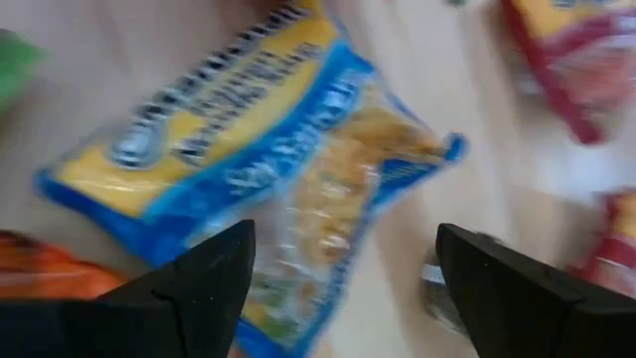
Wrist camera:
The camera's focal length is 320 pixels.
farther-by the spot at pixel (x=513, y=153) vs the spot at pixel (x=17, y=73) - 13 cm.
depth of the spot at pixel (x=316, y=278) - 12 cm.
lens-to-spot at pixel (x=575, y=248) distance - 26 cm.
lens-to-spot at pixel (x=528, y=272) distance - 7 cm.
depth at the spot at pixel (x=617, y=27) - 20 cm.
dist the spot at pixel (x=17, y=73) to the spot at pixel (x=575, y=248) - 35 cm.
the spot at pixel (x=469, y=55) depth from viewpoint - 22 cm.
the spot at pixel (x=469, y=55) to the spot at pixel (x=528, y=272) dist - 19 cm.
